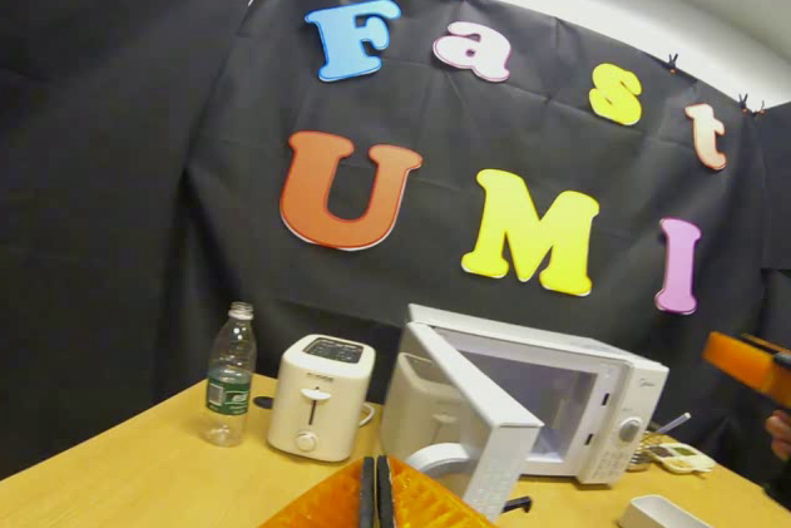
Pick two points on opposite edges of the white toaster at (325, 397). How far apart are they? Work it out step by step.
Real size ≈ 11.0 cm
Edge pixels: (277, 388), (361, 405)
Size in the image = √((361 − 277)² + (405 − 388)²) = 86 px
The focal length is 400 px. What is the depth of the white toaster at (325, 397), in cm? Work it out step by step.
Distance from the camera = focal length × real size ÷ size in the image = 400 × 11.0 ÷ 86 = 51.2 cm
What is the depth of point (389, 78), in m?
0.91
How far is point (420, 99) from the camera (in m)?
0.91
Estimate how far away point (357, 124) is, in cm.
89.0
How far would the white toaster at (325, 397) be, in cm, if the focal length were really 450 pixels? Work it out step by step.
Distance from the camera = focal length × real size ÷ size in the image = 450 × 11.0 ÷ 86 = 57.6 cm
